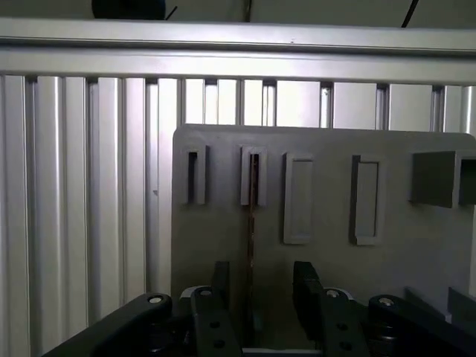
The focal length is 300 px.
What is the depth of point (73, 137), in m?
0.196
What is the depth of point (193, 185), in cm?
17.6
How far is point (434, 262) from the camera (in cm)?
20.0
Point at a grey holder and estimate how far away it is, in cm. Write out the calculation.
Position in the image: (443, 175)
Edge pixels: (442, 152), (442, 206)
Span in pixels = 206 - 152 = 54 px
Physical span ≈ 3.1 cm
Distance = focal length * physical span / span in pixels = 300 * 3.1 / 54 = 17.2 cm
